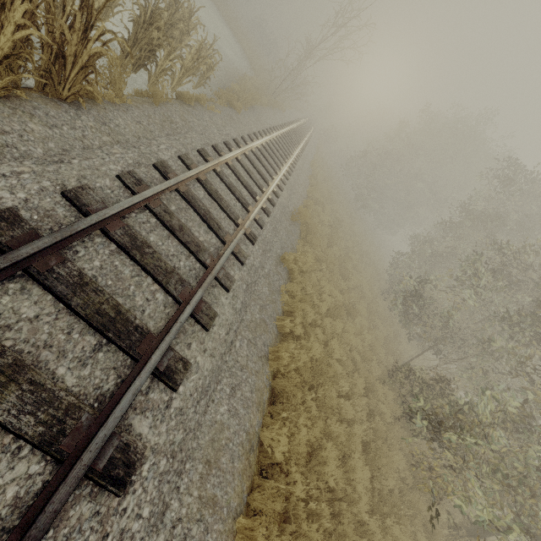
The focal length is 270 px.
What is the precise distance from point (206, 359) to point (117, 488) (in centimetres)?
163

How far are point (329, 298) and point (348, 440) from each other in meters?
4.48

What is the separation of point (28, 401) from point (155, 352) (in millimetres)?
1036

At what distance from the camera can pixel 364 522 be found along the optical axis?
18.6 ft

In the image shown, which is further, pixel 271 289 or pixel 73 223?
pixel 271 289

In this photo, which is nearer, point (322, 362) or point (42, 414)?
point (42, 414)

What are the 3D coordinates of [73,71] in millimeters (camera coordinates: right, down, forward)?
(-2991, -3030, 4117)

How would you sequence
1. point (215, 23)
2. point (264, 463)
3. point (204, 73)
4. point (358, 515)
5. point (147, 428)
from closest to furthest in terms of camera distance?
1. point (147, 428)
2. point (264, 463)
3. point (358, 515)
4. point (204, 73)
5. point (215, 23)

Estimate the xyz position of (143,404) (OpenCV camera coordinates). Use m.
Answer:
(-1.31, 1.37, 2.78)

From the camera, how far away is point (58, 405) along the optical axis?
2205 millimetres

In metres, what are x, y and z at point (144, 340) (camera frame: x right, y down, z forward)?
(-1.43, 0.79, 3.05)

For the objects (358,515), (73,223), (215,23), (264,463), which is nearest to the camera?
(73,223)

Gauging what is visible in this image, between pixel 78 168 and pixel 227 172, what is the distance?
4.30m

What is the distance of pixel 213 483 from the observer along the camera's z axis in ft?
10.2

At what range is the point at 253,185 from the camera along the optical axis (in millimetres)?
8492

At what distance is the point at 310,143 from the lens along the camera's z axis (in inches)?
1126

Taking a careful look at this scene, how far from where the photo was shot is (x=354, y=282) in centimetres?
1439

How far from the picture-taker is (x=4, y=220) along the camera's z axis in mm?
2551

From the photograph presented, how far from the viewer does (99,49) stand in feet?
12.6

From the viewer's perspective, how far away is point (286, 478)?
439cm

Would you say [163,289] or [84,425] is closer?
[84,425]
